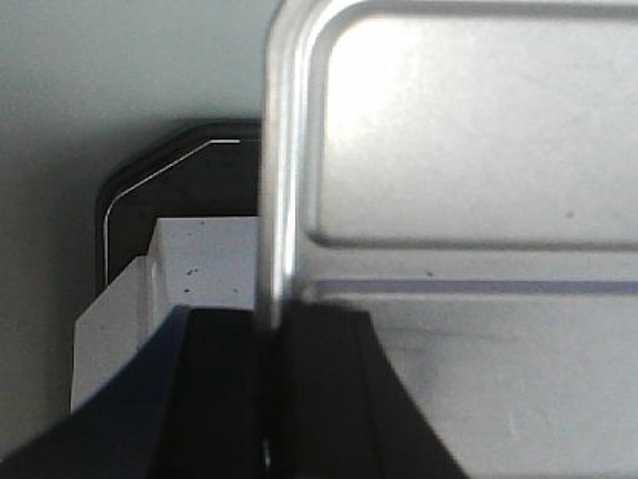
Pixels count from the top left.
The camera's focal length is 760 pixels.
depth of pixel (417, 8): 0.115 m
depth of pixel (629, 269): 0.134 m
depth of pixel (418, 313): 0.130 m
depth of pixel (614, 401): 0.141 m
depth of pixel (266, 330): 0.119 m
